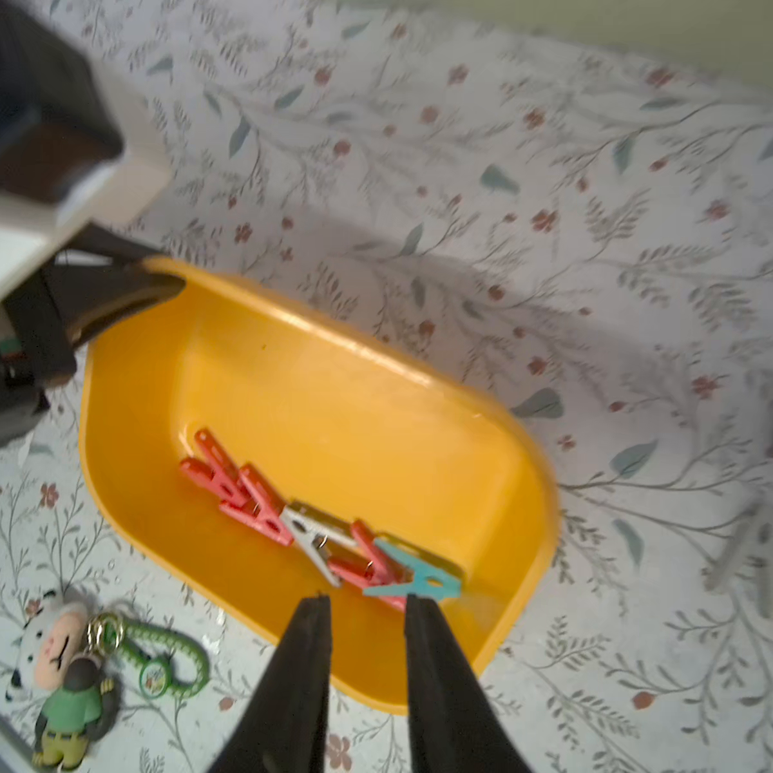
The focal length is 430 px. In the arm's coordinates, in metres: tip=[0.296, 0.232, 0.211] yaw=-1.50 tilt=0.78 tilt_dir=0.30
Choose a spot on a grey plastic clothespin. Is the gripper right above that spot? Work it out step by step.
Grey plastic clothespin: pixel (755, 540)
Where the gripper would land: (432, 558)
Offset right in the picture ≈ 0.174 m
Offset up in the picture ≈ 0.013 m
Picture right, in the arm's axes = (cos(yaw), sin(yaw)) = (cos(-1.50), sin(-1.50)) = (0.071, -0.997)
Picture up, in the arm's axes = (-sin(yaw), cos(yaw)) = (0.997, 0.071)
Move = offset right · picture right + offset up · picture up = 0.174 · (0.071, -0.997) + 0.013 · (0.997, 0.071) = (0.025, -0.173) m
Target = tip + move = (0.296, 0.232) + (0.025, -0.173) = (0.321, 0.059) m
Distance to move = √(0.025² + (-0.173)²) = 0.175 m
Lined up (within 0.02 m)? 0.175 ≥ 0.02, so no
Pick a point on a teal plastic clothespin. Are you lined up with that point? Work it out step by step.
Teal plastic clothespin: pixel (433, 583)
Where the gripper would land: (432, 558)
Offset right in the picture ≈ 0.000 m
Offset up in the picture ≈ -0.013 m
Picture right, in the arm's axes = (cos(yaw), sin(yaw)) = (cos(-1.50), sin(-1.50)) = (0.071, -0.997)
Picture up, in the arm's axes = (-sin(yaw), cos(yaw)) = (0.997, 0.071)
Move = offset right · picture right + offset up · picture up = 0.000 · (0.071, -0.997) + (-0.013) · (0.997, 0.071) = (-0.013, -0.001) m
Target = tip + move = (0.296, 0.232) + (-0.013, -0.001) = (0.283, 0.231) m
Distance to move = √((-0.013)² + (-0.001)²) = 0.013 m
Lined up (within 0.02 m)? 0.013 < 0.02, so yes
